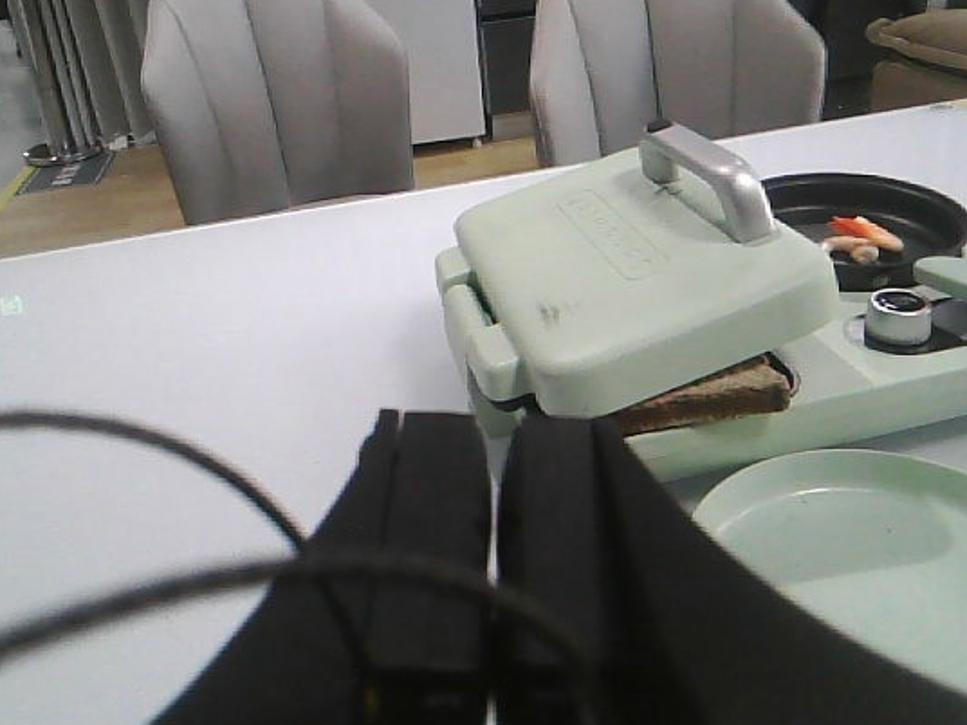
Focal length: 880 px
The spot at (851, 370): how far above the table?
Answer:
2.4 in
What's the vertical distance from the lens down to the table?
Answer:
13.1 in
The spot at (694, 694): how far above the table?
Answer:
10.9 in
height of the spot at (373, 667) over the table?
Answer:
10.7 in
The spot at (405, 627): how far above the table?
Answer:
10.7 in
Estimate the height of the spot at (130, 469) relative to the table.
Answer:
0.0 in
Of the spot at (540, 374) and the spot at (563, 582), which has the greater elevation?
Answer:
The spot at (563, 582)
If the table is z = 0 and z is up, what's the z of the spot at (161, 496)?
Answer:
0.0 in
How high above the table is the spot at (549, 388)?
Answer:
3.5 in
